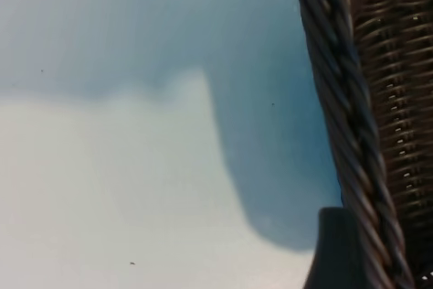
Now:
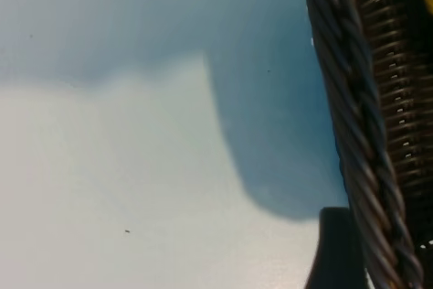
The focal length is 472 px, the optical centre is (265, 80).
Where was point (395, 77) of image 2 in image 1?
[394, 108]
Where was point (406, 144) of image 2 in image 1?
[406, 175]
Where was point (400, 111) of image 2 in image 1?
[400, 142]
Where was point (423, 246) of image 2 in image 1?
[425, 277]
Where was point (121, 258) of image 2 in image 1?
out of view
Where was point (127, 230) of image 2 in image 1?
[130, 262]
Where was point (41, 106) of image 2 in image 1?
[48, 139]
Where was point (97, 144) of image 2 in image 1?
[101, 176]
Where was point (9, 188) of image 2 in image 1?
[15, 221]
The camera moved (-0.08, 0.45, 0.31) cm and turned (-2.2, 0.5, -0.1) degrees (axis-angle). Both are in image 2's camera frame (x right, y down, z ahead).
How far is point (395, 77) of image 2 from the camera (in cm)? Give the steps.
Same point in image 1: (394, 108)
Lens distortion: small
Corrected for the turn = (394, 108) rotated by (2.2, -0.5, 0.1) degrees = (389, 90)
Shift in y = 90 − 77 = 13 px
Pixels from centre = 90 − 80 = 10 px
Depth = (focal length × move down − pixels from centre × move ahead) ÷ shift = (472 × 0.45 − 10 × 0.31) ÷ 13 = (212.4 − 3.1) ÷ 13 = 209.3 ÷ 13 = 16.1 cm
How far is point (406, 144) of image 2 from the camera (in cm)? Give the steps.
Same point in image 1: (406, 175)
Lens distortion: small
Corrected for the turn = (406, 175) rotated by (2.2, -0.5, 0.1) degrees = (400, 156)
Shift in y = 156 − 144 = 12 px
Pixels from centre = 156 − 80 = 76 px
Depth = (focal length × move down − pixels from centre × move ahead) ÷ shift = (472 × 0.45 − 76 × 0.31) ÷ 12 = (212.4 − 23.56) ÷ 12 = 188.84 ÷ 12 = 15.7 cm
